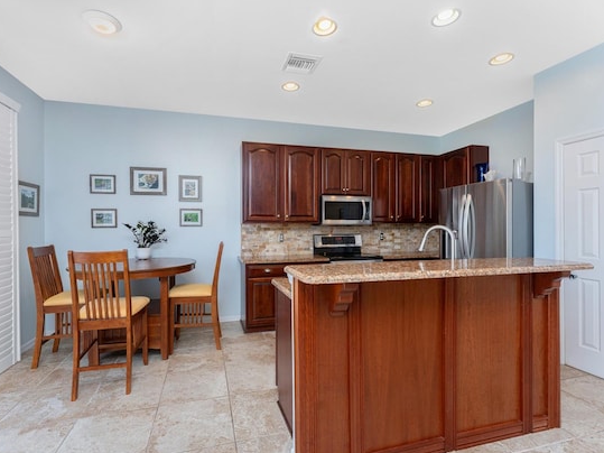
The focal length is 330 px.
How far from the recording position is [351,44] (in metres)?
2.48

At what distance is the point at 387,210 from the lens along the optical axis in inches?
176

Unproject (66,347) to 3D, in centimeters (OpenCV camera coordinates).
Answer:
(-236, 121, 333)

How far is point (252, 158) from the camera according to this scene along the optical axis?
395 centimetres

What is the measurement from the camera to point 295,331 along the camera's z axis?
1.55 metres

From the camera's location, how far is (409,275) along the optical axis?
1427mm

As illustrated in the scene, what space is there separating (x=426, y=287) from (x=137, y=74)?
3034mm

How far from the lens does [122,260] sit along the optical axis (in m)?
2.44

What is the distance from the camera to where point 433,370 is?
1.75m

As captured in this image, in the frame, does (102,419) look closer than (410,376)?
No

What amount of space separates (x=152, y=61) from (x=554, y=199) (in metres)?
3.63

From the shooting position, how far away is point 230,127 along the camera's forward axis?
13.9ft

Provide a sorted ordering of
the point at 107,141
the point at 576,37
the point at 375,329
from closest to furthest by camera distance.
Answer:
1. the point at 375,329
2. the point at 576,37
3. the point at 107,141

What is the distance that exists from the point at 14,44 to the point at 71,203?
173cm

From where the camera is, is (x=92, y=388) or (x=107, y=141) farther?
(x=107, y=141)

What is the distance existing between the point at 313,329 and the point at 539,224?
2617 mm

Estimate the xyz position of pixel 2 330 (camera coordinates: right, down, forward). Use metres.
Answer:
(-2.53, 0.88, 2.81)

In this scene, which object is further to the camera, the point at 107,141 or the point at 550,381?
the point at 107,141

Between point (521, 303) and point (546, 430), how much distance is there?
2.53 feet

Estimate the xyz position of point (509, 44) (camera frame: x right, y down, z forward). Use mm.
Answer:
(1560, -1370, 2469)

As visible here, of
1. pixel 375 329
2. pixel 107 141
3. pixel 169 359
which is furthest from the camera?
pixel 107 141

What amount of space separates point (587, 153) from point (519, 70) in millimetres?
913

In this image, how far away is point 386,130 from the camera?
15.7 feet
